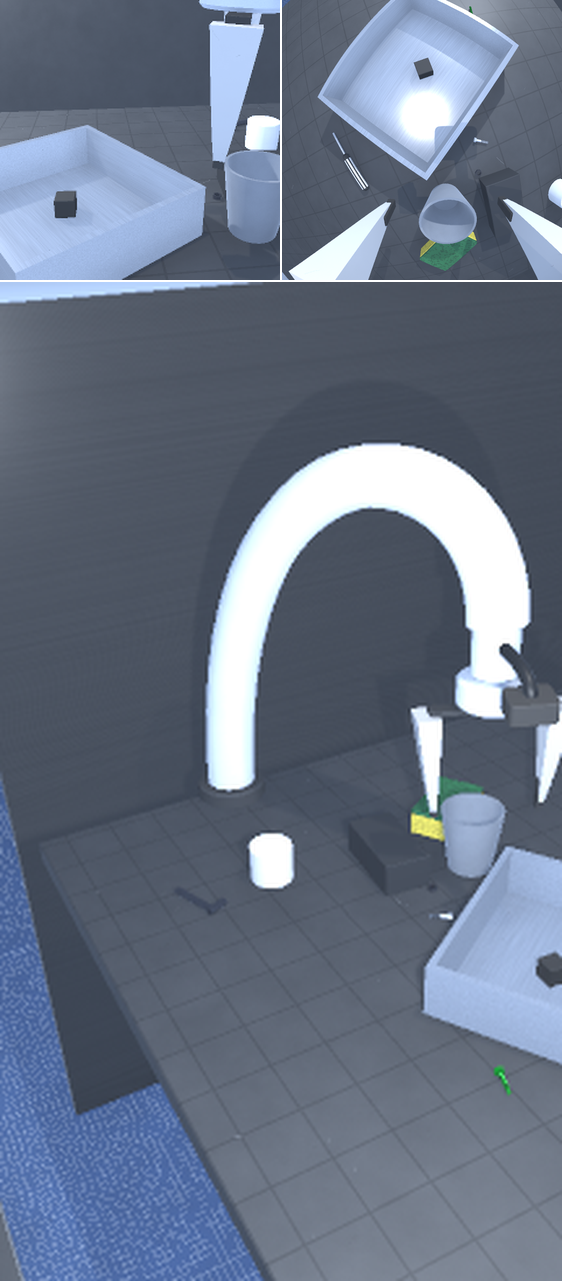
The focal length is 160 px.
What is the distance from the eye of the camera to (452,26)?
0.223 meters

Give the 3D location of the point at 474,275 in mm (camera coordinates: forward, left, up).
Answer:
(269, -113, -315)

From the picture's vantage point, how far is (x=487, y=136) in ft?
0.797

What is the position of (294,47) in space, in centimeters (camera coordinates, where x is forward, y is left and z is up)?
(26.3, 31.4, 21.9)

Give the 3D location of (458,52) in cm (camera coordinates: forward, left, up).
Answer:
(23.3, -5.7, 14.2)

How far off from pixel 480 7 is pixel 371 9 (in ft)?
0.697

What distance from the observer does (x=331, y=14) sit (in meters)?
0.249

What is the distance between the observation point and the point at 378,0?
0.238 metres

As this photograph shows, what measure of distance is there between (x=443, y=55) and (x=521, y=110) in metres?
0.159

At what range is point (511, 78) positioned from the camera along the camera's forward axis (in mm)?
230

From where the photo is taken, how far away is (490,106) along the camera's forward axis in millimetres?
238

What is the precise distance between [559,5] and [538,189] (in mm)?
610

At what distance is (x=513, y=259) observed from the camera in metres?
0.257

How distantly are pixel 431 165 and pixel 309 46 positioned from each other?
1.176 ft

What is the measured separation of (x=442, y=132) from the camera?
0.807 feet

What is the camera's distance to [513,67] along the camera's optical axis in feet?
0.749
